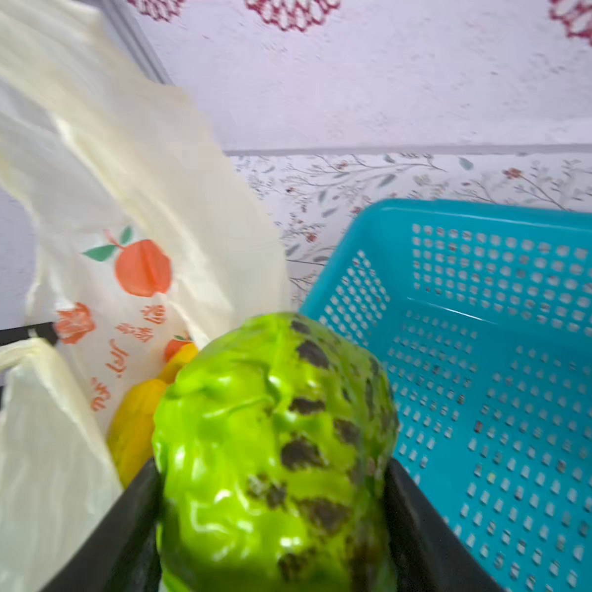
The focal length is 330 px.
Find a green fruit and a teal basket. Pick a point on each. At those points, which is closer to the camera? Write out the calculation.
Green fruit: pixel (278, 422), depth: about 6.6 cm
Teal basket: pixel (558, 331), depth: about 28.0 cm
Comparison: 6.6 < 28.0
Closer: green fruit
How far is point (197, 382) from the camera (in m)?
0.074
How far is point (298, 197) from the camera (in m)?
0.558
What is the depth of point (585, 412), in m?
0.253
